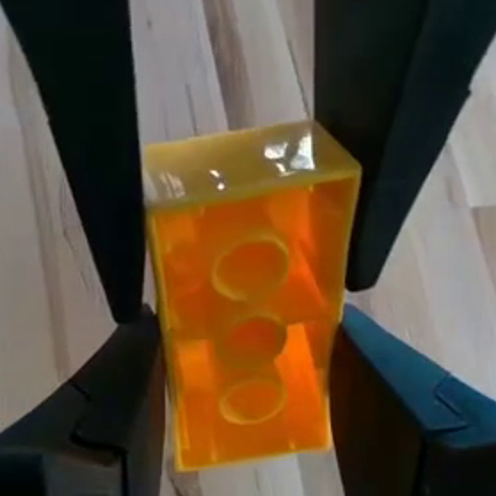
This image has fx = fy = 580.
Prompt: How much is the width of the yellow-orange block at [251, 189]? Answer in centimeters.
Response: 3.0 cm

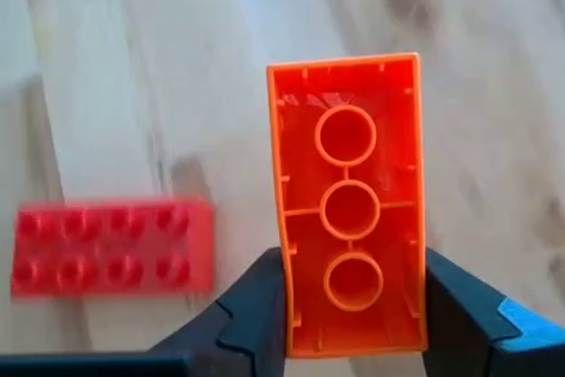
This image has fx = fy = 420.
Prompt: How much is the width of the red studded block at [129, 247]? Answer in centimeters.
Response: 3.0 cm

